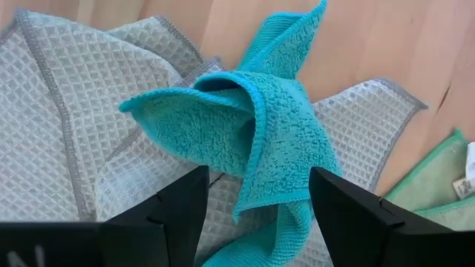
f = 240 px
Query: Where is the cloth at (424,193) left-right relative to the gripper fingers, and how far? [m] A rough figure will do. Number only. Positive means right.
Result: 0.18
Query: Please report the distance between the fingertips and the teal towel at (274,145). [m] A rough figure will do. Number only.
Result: 0.03
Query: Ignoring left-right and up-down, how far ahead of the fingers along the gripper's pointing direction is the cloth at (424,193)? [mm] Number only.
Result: 114
